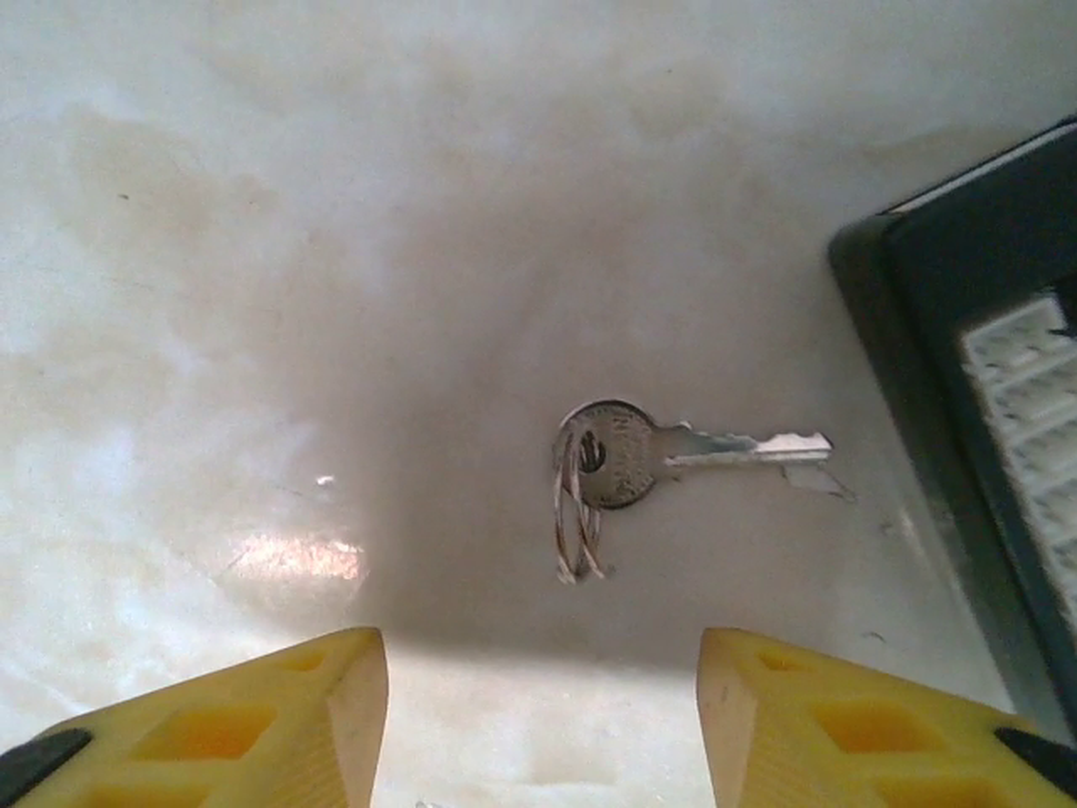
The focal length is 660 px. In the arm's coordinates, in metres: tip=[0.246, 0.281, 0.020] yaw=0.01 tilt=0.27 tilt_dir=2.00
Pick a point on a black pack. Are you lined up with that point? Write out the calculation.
Black pack: pixel (993, 371)
Going straight down, the gripper lands at: (550, 620)
Error right in the image ≈ 0.052 m
Error up in the image ≈ 0.043 m
Image right, in the arm's axes = (cos(yaw), sin(yaw)) = (cos(0.01), sin(0.01)) = (1.000, 0.010)
Image up, in the arm's axes = (-sin(yaw), cos(yaw)) = (-0.010, 1.000)
Move = error right × image right + error up × image up = 0.052 × (1.000, 0.010) + 0.043 × (-0.010, 1.000) = (0.052, 0.044) m
Target = tip + move = (0.246, 0.281) + (0.052, 0.044) = (0.298, 0.325) m
Length of the move = √(0.052² + 0.044²) = 0.068 m
Lined up (within 0.02 m)? 0.068 ≥ 0.02, so no
